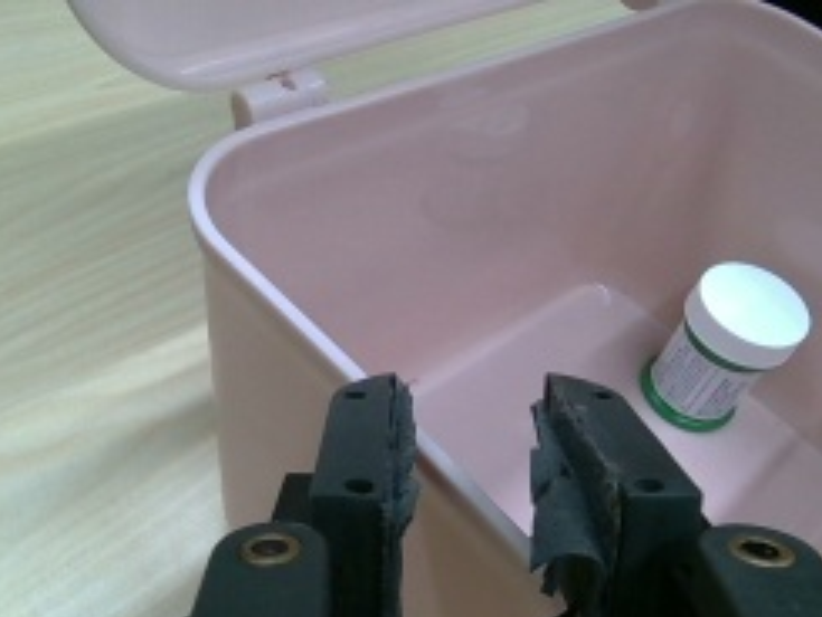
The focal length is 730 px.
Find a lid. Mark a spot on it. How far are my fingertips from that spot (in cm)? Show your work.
Where the fingertips would meet: pixel (474, 415), depth ~ 11.2 cm
Lid: pixel (746, 313), depth ~ 24.8 cm
Forward = object depth - fingertip depth = 24.8 - 11.2 = 13.6 cm
Right of the fingertips ~ 10.5 cm
Down from the fingertips ~ -3.2 cm
Total distance = sqrt(forward**2 + right**2 + down**2) = sqrt(13.6**2 + 10.5**2 + (-3.2)**2) = 17.5 cm
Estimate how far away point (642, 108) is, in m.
0.254
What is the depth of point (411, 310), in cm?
24.7
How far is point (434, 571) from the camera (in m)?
0.120
